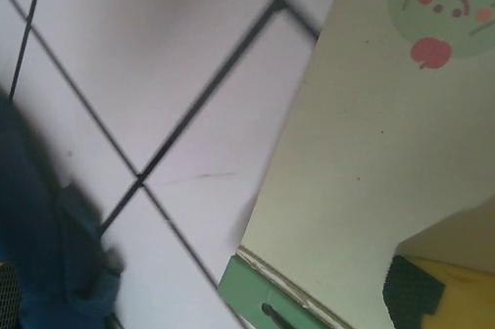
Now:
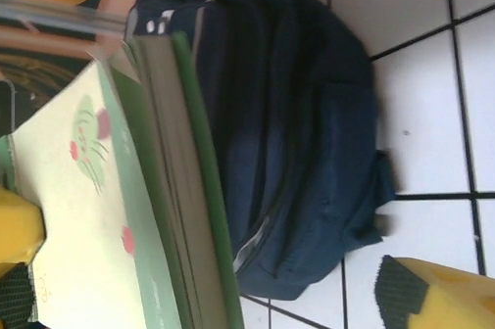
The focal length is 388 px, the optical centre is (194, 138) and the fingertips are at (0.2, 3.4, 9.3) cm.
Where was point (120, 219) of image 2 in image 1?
out of view
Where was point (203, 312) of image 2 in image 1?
out of view
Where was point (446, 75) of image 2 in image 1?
[56, 78]
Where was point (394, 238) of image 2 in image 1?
[130, 269]
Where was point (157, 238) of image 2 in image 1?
out of view
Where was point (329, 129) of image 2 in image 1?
out of view
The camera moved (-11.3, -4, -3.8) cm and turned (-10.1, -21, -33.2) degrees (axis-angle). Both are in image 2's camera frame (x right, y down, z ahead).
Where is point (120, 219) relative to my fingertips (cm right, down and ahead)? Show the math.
In image 1: out of view, so can't triangulate
Depth ≈ 10.6 cm
Right of the camera = (x − centre x) × depth ÷ focal length = (120 − 194) × 10.6 ÷ 388 = -2.0 cm
Down from the camera = (y − centre y) × depth ÷ focal length = (219 − 138) × 10.6 ÷ 388 = 2.2 cm
Offset = (right, down, depth) − fingertips = (-2.0, 2.2, 10.6) − (0.2, 3.4, 9.3) = (-2.2, -1.2, 1.3) cm
Between the fingers? no
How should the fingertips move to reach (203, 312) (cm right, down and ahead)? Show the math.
In image 1: out of view, so can't triangulate
Depth ≈ 9.3 cm
Right of the camera = (x − centre x) × depth ÷ focal length = (203 − 194) × 9.3 ÷ 388 = 0.2 cm
Down from the camera = (y − centre y) × depth ÷ focal length = (312 − 138) × 9.3 ÷ 388 = 4.2 cm
Offset = (right, down, depth) − fingertips = (0.2, 4.2, 9.3) − (0.2, 3.4, 9.3) = (0.0, 0.8, 0.0) cm
Between the fingers? yes
